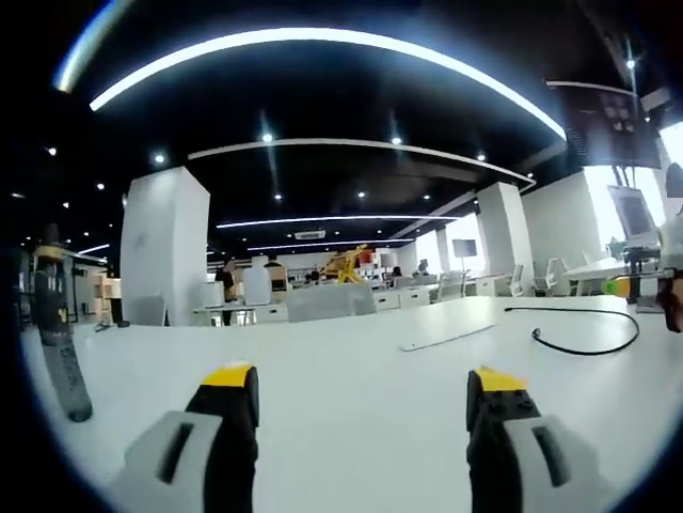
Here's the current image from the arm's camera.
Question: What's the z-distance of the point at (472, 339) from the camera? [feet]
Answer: around 1.5 feet

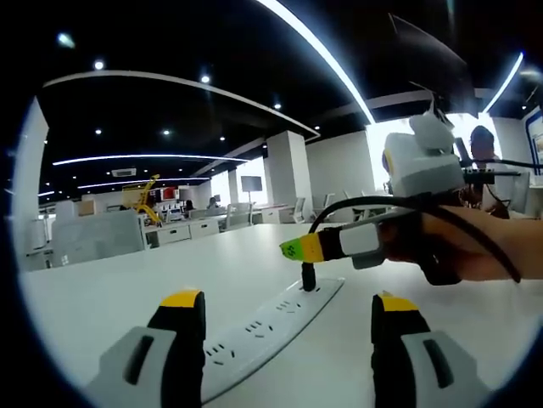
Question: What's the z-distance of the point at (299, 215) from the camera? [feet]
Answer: around 11.9 feet

